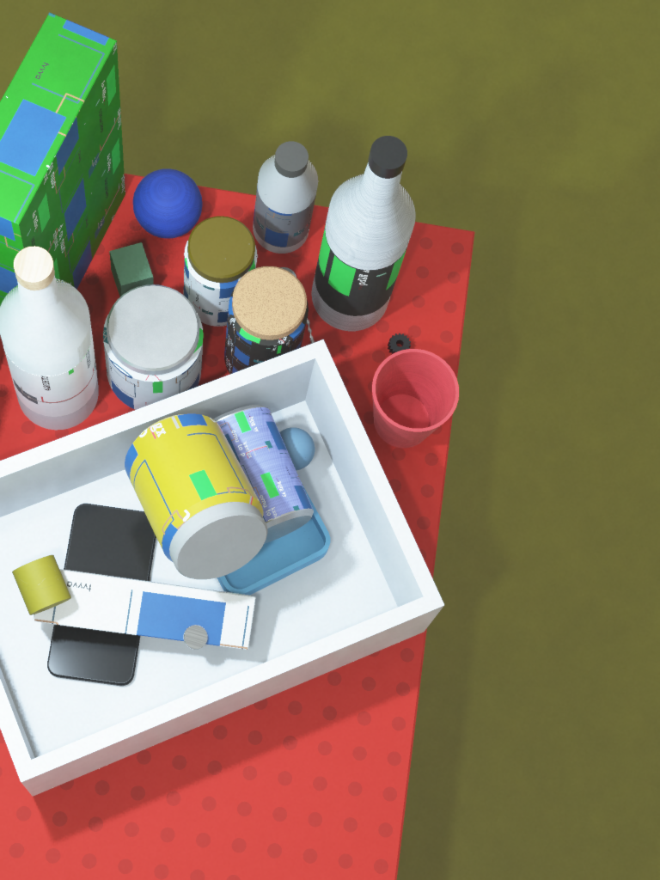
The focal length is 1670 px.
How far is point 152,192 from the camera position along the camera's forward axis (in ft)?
5.155

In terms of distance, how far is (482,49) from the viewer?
2.475 metres

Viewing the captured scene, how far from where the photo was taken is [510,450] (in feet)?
7.511

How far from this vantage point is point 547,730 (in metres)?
2.178

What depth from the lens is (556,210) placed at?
2406mm

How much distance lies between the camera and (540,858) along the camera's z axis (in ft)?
6.980

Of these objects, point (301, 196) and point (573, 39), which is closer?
point (301, 196)

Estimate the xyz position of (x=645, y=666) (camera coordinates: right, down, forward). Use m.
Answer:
(0.420, 0.301, 2.216)

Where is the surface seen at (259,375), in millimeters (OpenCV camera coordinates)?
(-62, -57, 1467)

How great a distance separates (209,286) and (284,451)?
0.167m

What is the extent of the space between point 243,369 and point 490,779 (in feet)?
2.768

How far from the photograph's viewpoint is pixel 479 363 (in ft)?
7.623

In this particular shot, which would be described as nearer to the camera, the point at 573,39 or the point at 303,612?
the point at 303,612

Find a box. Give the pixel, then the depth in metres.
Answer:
(60, 150), 1.336 metres

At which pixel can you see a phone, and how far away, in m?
(107, 554), 1.517 m

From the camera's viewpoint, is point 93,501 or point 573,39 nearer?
point 93,501

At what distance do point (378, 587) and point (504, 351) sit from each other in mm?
858

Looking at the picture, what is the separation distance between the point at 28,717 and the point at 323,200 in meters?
1.106

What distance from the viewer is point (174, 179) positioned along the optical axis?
1.577 metres
